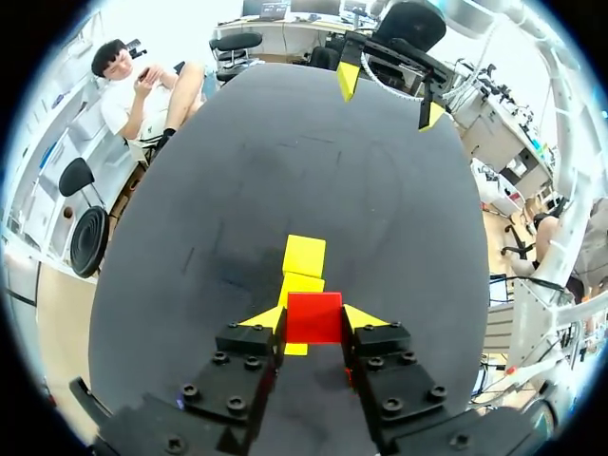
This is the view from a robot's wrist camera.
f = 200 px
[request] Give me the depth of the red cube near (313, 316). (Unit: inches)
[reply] 4 in.
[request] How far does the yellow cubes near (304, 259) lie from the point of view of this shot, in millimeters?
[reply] 154 mm.
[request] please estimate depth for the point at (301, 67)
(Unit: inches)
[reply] 18 in.
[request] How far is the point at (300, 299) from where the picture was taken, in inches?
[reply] 4 in.
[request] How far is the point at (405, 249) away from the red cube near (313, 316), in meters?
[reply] 0.21 m.
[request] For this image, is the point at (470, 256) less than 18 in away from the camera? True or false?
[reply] True.
